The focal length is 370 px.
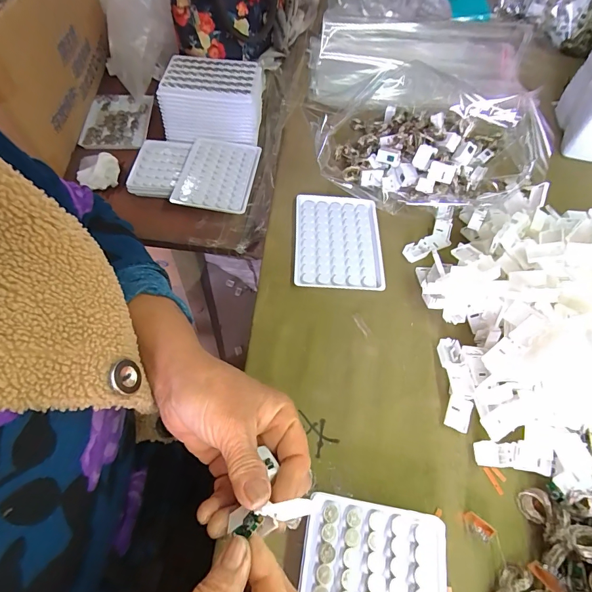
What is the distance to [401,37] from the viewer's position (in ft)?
1.979

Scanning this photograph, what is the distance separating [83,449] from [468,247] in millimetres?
367

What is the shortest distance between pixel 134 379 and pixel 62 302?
0.216ft

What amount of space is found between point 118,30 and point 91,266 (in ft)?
1.589

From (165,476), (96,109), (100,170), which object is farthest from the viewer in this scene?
(96,109)

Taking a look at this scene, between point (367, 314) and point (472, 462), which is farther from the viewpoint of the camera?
point (367, 314)

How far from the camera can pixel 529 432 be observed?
0.994 ft

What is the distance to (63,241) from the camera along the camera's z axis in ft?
0.740

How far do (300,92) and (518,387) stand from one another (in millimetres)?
496

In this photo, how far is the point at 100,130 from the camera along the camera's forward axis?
0.545 metres

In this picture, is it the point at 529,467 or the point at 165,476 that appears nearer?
the point at 529,467

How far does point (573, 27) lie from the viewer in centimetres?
65.7

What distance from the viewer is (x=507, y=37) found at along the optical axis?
2.095ft

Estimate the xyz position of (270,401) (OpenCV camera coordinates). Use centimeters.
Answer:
(-1.8, 7.3, 25.6)

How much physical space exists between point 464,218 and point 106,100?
56.2cm

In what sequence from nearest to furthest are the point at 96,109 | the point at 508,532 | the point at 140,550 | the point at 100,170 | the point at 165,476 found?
the point at 508,532
the point at 140,550
the point at 165,476
the point at 100,170
the point at 96,109

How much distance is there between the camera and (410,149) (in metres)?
0.447

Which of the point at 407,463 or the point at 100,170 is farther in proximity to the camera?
the point at 100,170

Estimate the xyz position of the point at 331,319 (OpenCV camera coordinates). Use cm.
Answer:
(3.4, 2.3, 36.3)

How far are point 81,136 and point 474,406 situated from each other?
0.611 meters

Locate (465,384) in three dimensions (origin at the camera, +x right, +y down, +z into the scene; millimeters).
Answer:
(148, 77, 324)

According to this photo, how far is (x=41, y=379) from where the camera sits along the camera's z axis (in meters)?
0.212

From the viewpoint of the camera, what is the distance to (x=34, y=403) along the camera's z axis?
0.683ft
